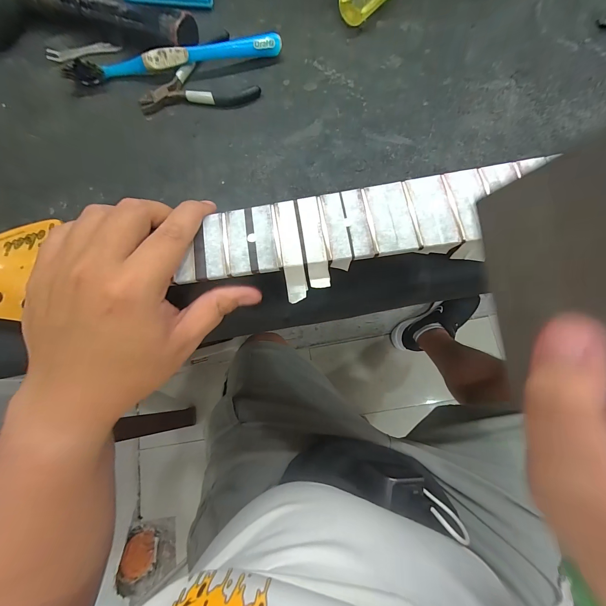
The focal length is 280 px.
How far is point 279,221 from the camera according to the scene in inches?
7.07

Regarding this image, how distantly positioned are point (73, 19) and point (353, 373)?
910 mm

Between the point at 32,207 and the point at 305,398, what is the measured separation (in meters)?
0.40

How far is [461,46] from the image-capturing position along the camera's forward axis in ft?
0.80

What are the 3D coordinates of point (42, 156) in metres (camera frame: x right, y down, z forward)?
(-0.215, -0.122, 0.231)

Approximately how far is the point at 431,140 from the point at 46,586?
1.341 feet

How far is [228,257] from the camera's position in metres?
0.17

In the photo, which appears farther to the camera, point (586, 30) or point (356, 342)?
point (356, 342)

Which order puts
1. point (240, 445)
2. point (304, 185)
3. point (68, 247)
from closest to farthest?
point (68, 247) → point (304, 185) → point (240, 445)

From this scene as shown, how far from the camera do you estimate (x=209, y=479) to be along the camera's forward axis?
38.3 cm

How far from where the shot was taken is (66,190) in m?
0.22

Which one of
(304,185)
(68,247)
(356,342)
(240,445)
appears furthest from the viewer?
(356,342)

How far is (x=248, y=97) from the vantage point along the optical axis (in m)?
0.24

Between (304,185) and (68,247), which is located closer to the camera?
(68,247)

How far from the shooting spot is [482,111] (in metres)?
0.23

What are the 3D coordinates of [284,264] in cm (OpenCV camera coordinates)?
(-1.1, -2.4, 17.2)

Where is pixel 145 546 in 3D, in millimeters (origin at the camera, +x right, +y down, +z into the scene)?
(-482, 744, 853)

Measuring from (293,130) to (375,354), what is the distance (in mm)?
793

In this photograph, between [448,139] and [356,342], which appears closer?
[448,139]

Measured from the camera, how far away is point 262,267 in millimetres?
172

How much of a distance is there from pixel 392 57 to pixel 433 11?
0.209ft

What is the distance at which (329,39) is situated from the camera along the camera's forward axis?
25.5 centimetres

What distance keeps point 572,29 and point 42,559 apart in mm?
557
